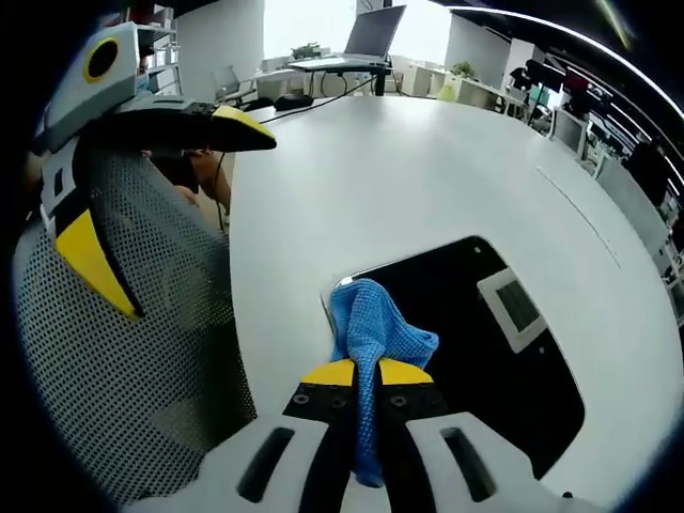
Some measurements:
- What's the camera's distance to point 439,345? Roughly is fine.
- 13 centimeters or so.
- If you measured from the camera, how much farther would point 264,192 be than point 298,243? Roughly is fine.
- Close to 4 centimeters.
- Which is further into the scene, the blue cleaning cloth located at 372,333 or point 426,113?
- Looks like point 426,113.
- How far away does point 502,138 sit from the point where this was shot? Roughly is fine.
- It's roughly 45 centimeters from the lens.
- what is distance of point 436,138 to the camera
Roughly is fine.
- Its depth is about 36 centimeters.
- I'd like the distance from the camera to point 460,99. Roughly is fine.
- 272 centimeters or so.
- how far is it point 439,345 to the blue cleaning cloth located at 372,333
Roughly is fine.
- Just about 6 centimeters.
